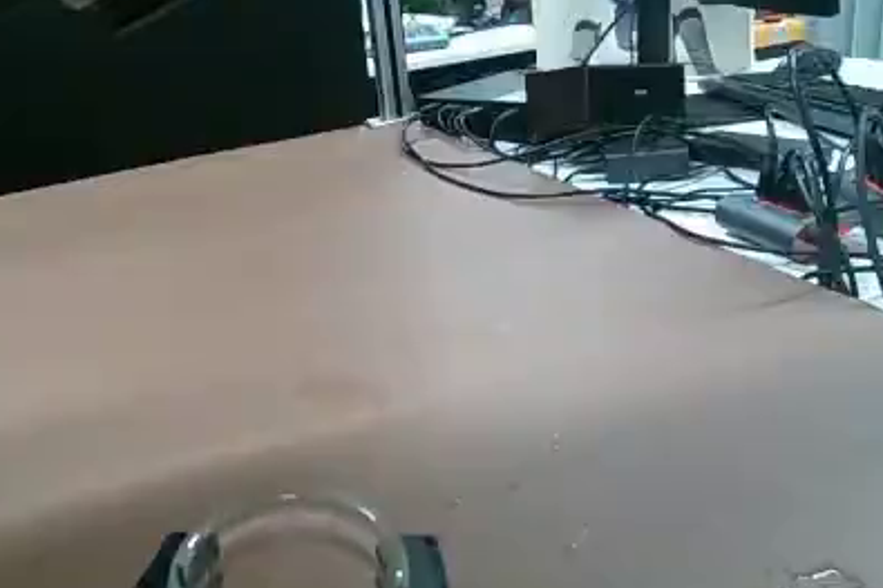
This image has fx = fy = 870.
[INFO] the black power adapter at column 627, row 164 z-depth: 35.4 in
